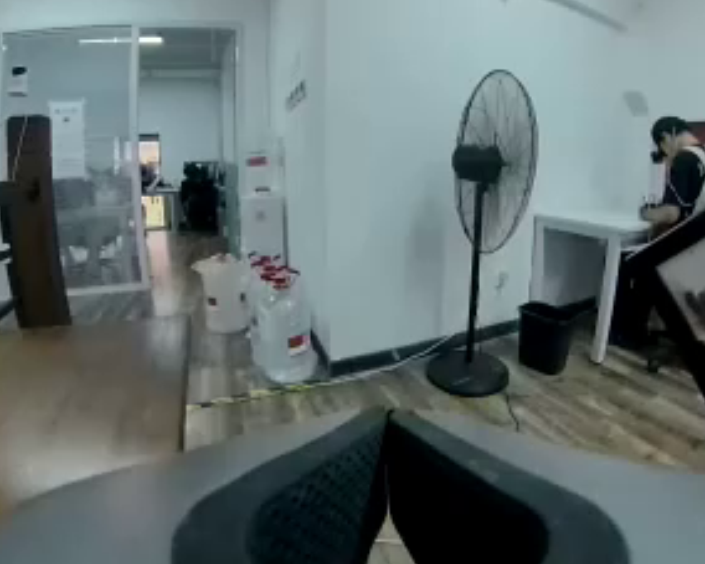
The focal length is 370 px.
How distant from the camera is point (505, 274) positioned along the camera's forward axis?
82.41 inches

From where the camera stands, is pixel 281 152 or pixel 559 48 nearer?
pixel 559 48

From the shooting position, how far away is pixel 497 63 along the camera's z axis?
1.706 m

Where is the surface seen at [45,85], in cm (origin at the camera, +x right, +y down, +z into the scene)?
(-278.7, -164.2, 255.6)

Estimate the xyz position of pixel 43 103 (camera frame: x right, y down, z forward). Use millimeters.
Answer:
(-2805, -1491, 2597)

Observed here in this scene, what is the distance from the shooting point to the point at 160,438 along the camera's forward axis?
0.401 metres

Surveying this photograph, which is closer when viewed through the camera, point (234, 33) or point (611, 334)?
point (611, 334)

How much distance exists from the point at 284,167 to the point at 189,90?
2.311 meters

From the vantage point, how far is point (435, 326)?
79.92 inches

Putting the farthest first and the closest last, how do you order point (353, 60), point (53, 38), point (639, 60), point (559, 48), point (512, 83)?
point (53, 38) > point (639, 60) > point (559, 48) > point (353, 60) > point (512, 83)

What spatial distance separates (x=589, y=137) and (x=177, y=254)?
13.836 ft

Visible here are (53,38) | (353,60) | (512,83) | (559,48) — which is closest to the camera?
(512,83)

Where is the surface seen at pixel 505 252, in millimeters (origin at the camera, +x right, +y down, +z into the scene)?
(878, -160, 2039)

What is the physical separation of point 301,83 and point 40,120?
1.302 metres

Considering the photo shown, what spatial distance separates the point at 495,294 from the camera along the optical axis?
2104 mm

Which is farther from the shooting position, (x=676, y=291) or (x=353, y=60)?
(x=353, y=60)

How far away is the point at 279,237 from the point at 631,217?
2.363 meters

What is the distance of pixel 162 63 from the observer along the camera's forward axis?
3.488 metres

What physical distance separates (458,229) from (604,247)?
1.262 m

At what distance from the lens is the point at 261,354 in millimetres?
1889

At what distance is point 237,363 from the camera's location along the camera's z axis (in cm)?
205.6

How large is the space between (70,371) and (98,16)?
3.564m

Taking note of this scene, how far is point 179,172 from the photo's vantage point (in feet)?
13.360
